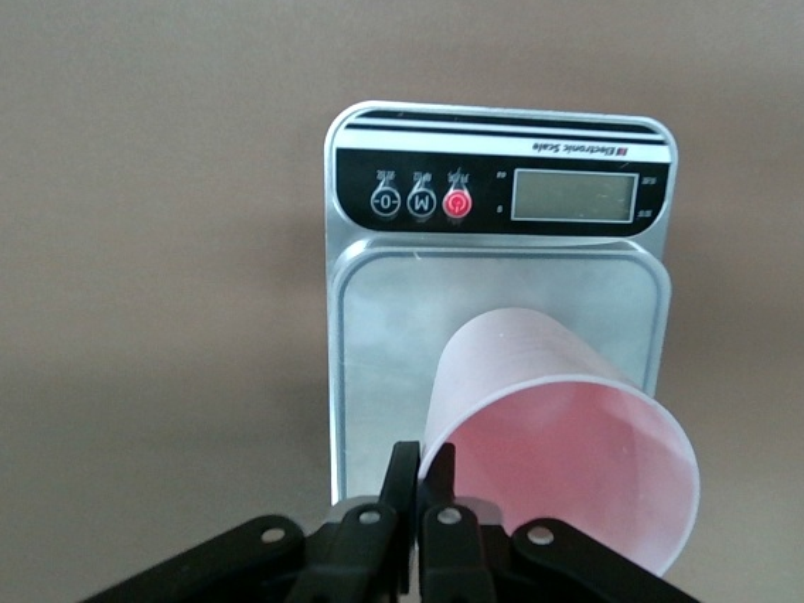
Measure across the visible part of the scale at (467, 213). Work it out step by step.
Physical size ≈ 14.6 cm
Edges: (327, 302), (668, 302)
Apparent size = 668 − 327 = 341 px
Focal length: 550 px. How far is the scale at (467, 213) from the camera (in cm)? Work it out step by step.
Distance from the camera = focal length × physical size ÷ apparent size = 550 × 14.6 ÷ 341 = 23.5 cm
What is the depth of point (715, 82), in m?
0.250
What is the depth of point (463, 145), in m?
0.222
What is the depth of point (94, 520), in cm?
26.6
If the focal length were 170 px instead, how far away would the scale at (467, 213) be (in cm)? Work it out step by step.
Distance from the camera = focal length × physical size ÷ apparent size = 170 × 14.6 ÷ 341 = 7.3 cm
